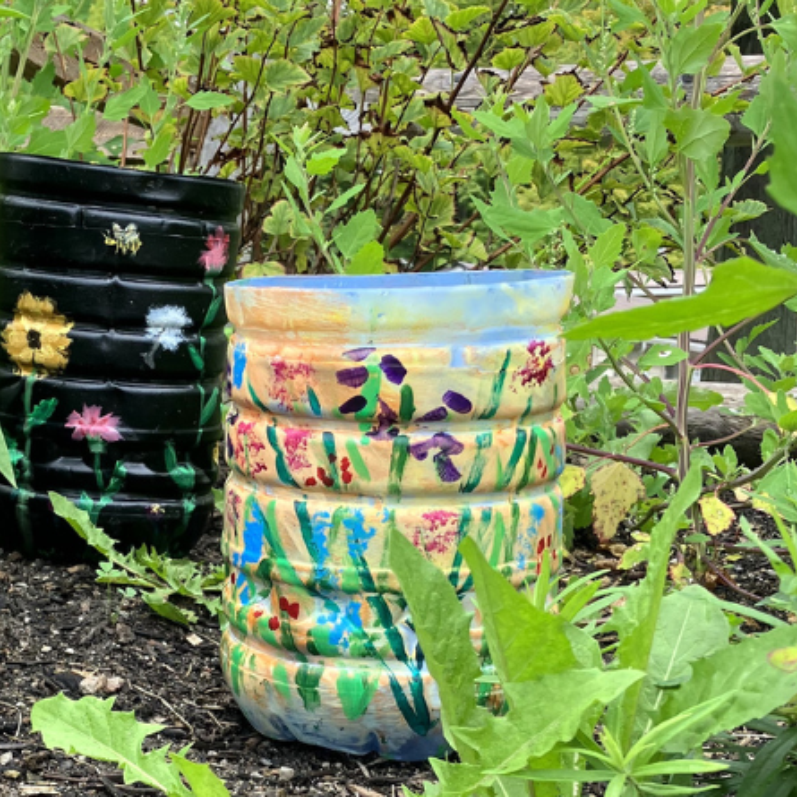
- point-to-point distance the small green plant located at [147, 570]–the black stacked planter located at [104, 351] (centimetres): 11.0
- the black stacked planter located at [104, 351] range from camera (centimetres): 100.0
